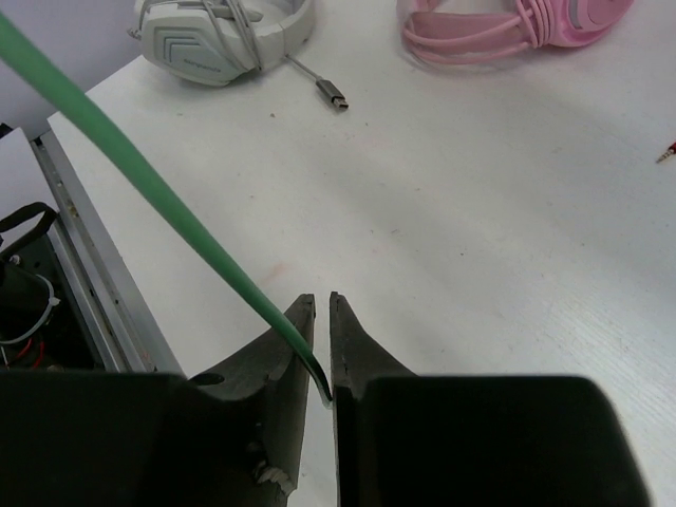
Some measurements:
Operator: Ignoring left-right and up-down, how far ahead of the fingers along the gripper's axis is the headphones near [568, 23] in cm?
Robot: 29.9 centimeters from the fingertips.
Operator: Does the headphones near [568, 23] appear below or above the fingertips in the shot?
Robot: In the shot, the headphones near [568, 23] is above the fingertips.
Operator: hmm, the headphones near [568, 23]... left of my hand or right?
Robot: I'd say right.
